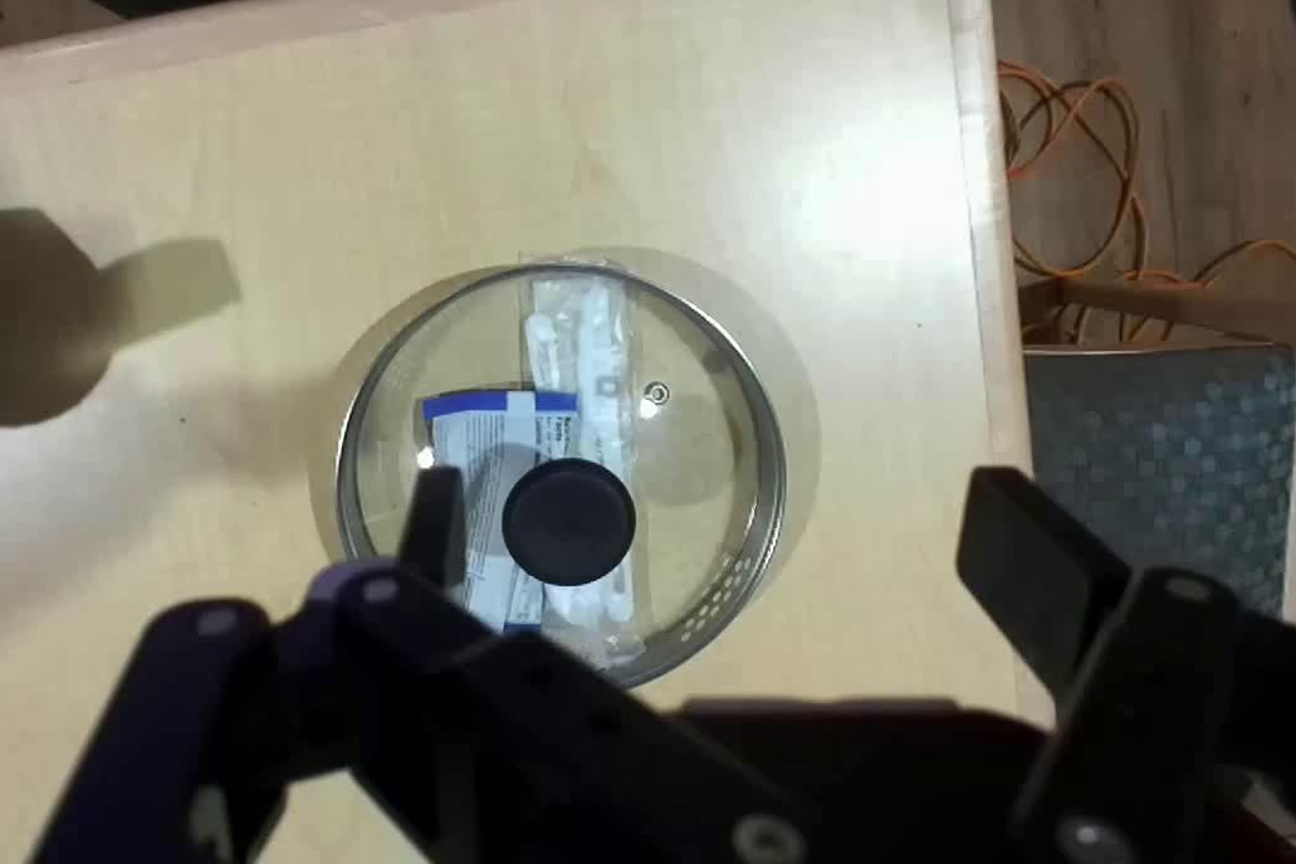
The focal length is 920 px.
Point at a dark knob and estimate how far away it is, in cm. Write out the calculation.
Position in the image: (570, 521)
Opposite edges: (502, 522), (635, 522)
Apparent size = 635 - 502 = 133 px
Real size ~ 5.4 cm
Depth = focal length * real size / apparent size = 920 * 5.4 / 133 = 37.4 cm
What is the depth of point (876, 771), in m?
0.09
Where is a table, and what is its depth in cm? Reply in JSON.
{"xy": [52, 614], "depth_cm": 45.8}
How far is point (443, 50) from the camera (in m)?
0.42
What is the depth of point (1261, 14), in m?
1.21
